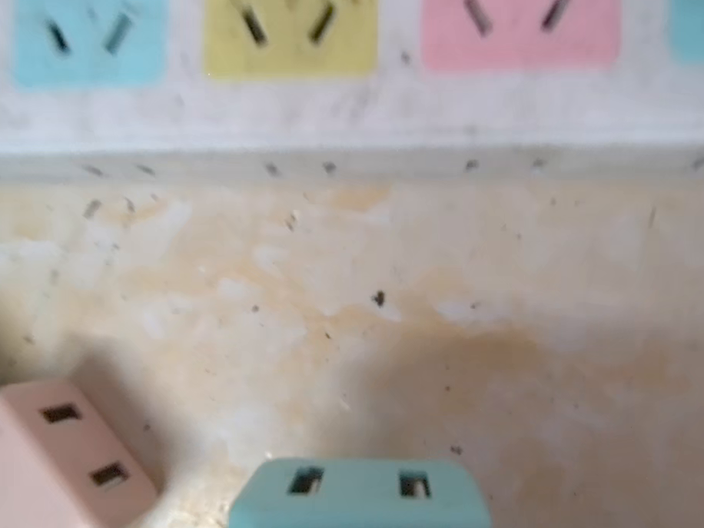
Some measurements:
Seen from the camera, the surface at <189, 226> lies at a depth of 13.4 centimeters.
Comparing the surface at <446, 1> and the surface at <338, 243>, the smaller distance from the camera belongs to the surface at <446, 1>.
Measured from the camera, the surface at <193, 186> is 13.5 centimeters away.
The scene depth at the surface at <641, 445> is 11.5 centimeters.
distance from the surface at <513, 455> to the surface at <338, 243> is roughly 6.2 centimeters
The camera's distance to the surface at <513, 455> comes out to 11.8 centimeters.
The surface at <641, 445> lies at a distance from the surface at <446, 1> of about 9.7 centimeters.
